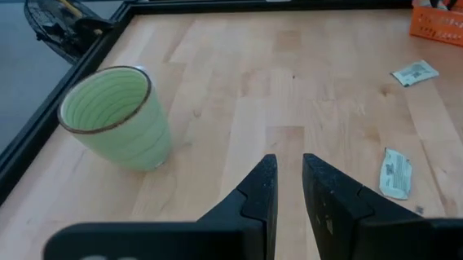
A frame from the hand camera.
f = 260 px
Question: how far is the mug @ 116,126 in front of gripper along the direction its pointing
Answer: 4.6 inches

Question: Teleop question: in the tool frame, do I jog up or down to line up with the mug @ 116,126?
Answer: Down

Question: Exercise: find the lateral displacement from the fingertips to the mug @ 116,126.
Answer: Left by 5.5 inches

